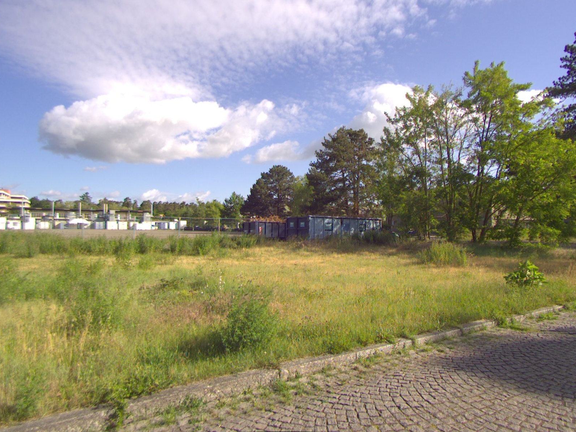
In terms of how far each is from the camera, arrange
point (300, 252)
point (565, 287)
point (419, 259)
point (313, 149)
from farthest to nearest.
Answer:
point (313, 149) → point (300, 252) → point (419, 259) → point (565, 287)

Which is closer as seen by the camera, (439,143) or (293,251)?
(293,251)

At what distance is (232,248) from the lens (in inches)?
640

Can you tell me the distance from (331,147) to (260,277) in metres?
53.4

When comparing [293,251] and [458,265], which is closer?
[458,265]

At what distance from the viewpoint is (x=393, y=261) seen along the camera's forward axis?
13.4 meters

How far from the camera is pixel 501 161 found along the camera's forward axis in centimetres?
1763

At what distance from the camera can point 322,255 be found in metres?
14.8

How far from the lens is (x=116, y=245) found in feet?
48.1

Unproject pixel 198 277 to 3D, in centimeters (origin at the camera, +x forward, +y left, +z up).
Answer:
(871, 221, -145)

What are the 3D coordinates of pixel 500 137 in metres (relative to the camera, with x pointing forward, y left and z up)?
(19.60, -11.70, 4.13)

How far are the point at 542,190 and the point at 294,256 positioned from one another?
1481 centimetres

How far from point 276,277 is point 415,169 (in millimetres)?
14174

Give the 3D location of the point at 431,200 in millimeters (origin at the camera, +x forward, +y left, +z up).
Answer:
(21393, -8610, 876)

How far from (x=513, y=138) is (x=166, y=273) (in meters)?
16.5

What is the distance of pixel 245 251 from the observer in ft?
51.0

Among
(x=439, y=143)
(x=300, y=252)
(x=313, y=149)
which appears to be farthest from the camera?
(x=313, y=149)

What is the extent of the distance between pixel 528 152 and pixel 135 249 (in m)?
19.0

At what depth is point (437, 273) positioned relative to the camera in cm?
1015

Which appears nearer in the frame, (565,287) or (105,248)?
(565,287)

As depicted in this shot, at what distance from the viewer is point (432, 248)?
1338 centimetres

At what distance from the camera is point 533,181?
18512 millimetres

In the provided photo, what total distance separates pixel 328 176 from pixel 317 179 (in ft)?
6.86
